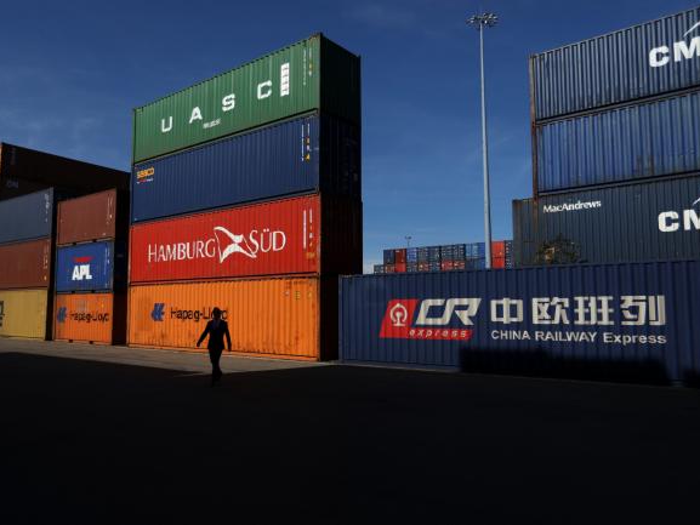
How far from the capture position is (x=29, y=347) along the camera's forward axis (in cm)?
2379

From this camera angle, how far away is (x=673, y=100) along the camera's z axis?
1537 centimetres

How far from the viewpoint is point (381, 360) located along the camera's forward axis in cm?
1607

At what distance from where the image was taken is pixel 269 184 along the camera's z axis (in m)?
18.7

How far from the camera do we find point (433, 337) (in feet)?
49.1

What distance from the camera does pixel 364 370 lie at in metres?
14.9

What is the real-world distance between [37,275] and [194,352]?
44.5 feet

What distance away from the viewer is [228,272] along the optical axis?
771 inches

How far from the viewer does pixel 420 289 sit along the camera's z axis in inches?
609

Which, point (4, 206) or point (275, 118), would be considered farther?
point (4, 206)

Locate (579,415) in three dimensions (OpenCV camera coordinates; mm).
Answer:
(3716, 2477, 8364)

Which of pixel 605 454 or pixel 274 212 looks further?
pixel 274 212

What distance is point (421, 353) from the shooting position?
1517 cm

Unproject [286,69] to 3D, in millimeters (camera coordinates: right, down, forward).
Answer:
(-2276, -6967, 18720)

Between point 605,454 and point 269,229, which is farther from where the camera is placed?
point 269,229

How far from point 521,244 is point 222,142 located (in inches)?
469

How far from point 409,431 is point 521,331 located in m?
7.16

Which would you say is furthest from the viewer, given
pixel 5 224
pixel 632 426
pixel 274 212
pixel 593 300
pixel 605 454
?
pixel 5 224

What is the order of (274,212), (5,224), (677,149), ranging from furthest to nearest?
(5,224), (274,212), (677,149)

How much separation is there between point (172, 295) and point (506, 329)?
13.8 m

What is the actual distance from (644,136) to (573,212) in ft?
9.90

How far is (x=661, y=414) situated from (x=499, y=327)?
18.3 ft

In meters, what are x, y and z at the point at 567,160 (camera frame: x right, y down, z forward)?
(7.20, -3.38, 17.12)
